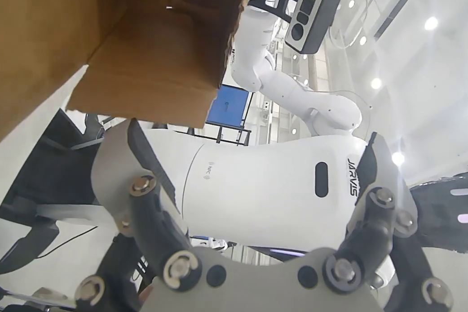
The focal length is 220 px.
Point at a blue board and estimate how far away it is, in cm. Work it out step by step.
Location: (227, 110)
Edges: (223, 124), (233, 86)
Size in pixels = sqrt((233 - 223)**2 + (124 - 86)**2) = 39 px
True size ~ 81.5 cm
Distance = focal length * true size / size in pixels = 220 * 81.5 / 39 = 459.7 cm
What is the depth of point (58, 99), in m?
0.30
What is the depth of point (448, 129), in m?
3.81
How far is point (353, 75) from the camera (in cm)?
602.9
